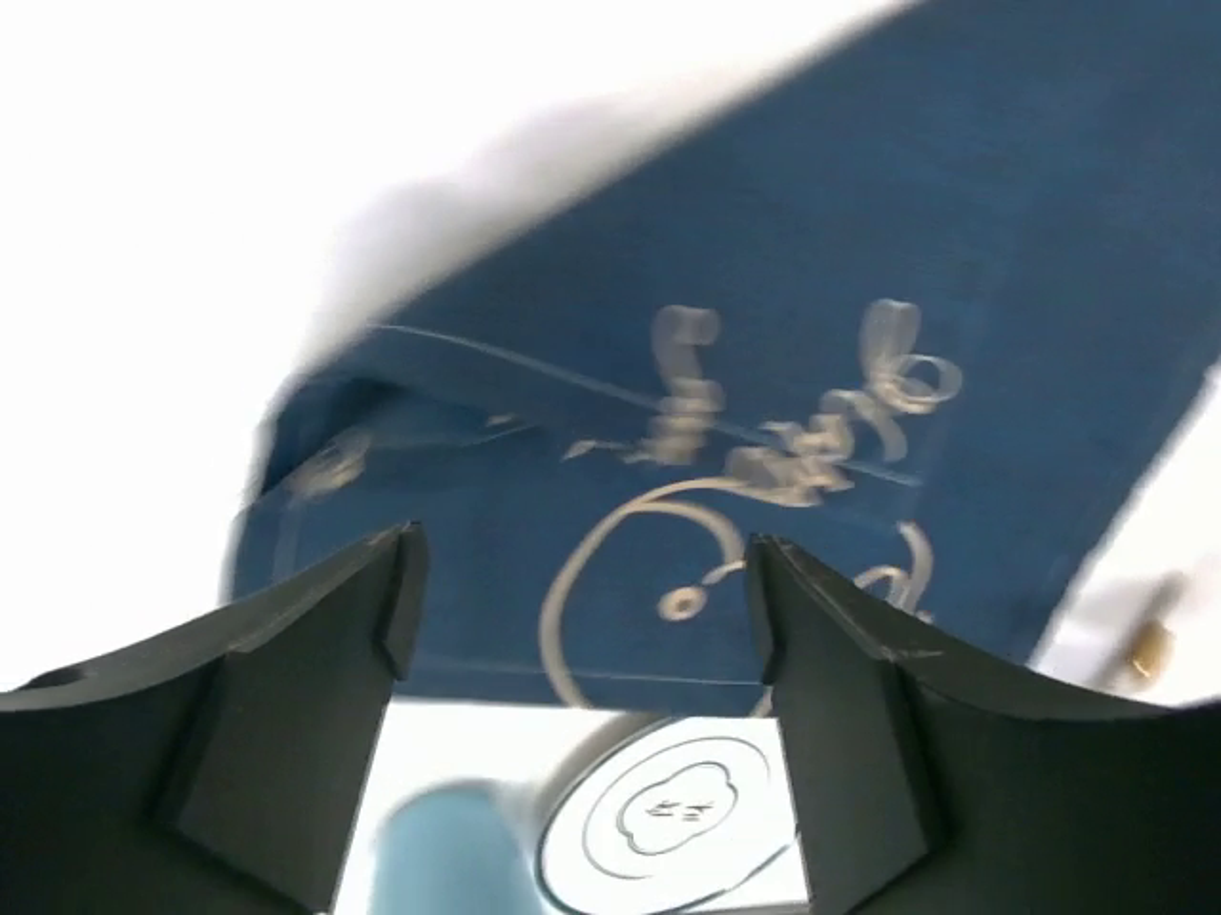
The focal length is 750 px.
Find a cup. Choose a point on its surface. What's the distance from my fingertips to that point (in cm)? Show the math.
Where the fingertips would meet: at (579, 548), depth ≈ 14.9 cm
Cup: at (441, 860), depth ≈ 33.0 cm
Ahead = object depth − fingertip depth = 33.0 − 14.9 = 18.1 cm
Right of the fingertips ≈ -6.9 cm
Down from the fingertips ≈ 15.9 cm
Total distance = √(ahead² + right² + down²) = √(18.1² + (-6.9)² + 15.9²) = 25.1 cm
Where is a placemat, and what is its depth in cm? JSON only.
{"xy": [802, 286], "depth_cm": 29.2}
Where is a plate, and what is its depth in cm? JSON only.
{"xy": [668, 830], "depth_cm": 44.2}
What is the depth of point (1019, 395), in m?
0.358
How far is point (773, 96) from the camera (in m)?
0.252
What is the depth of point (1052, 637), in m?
0.477
